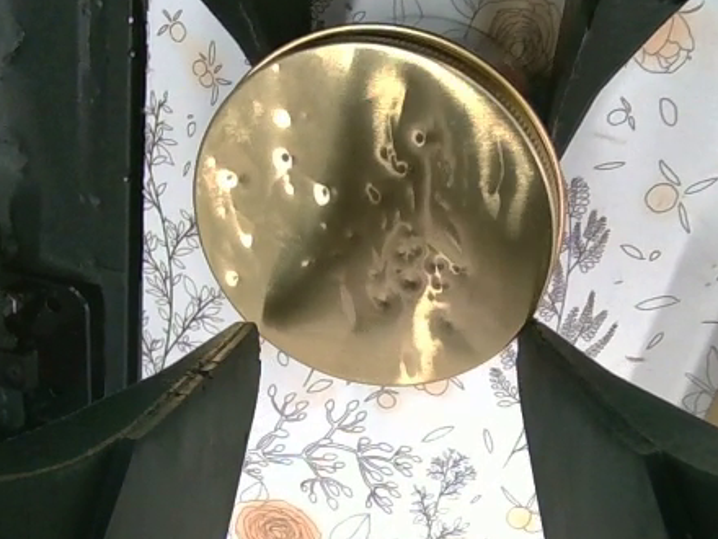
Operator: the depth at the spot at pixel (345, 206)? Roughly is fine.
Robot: 14 centimetres
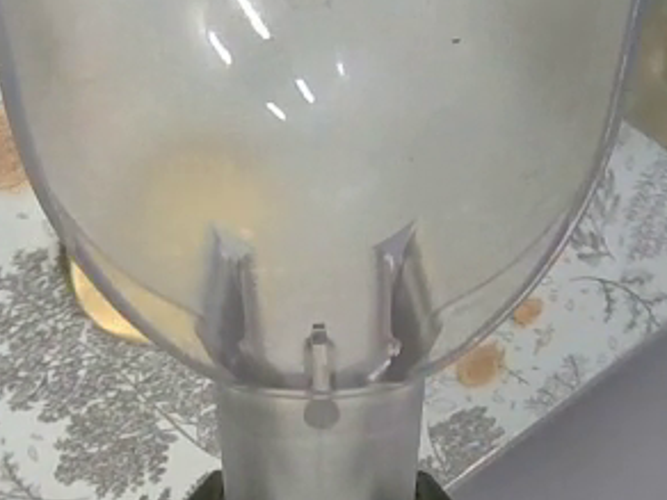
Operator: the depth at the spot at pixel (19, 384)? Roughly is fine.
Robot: 37 centimetres
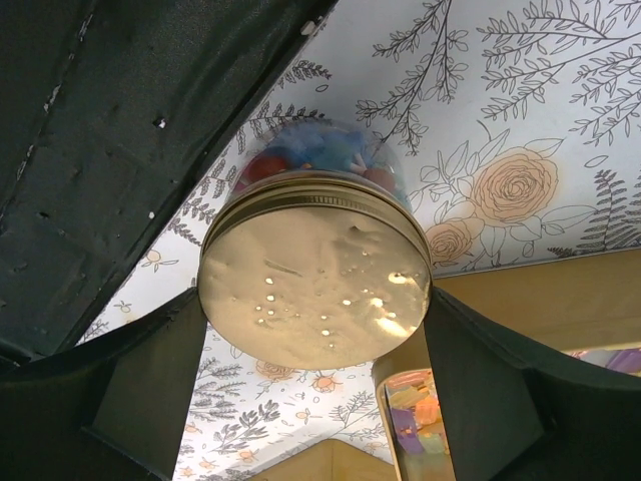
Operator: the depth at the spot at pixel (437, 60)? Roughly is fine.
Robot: 15 centimetres
